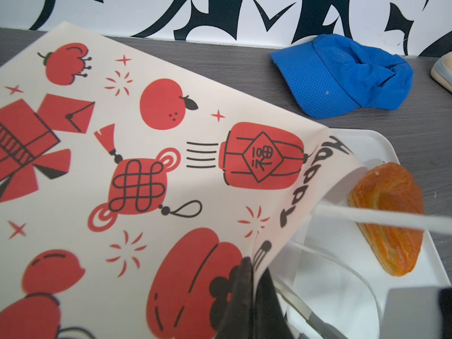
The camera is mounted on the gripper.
| the blue cap_width | 141 millimetres |
| the white tray depth (from camera) | 219 millimetres |
| dist the brown pastry at pixel (386,191) to the blue cap at pixel (341,75) | 189 millimetres |
| larger camera distance the blue cap or the brown pastry | the blue cap |
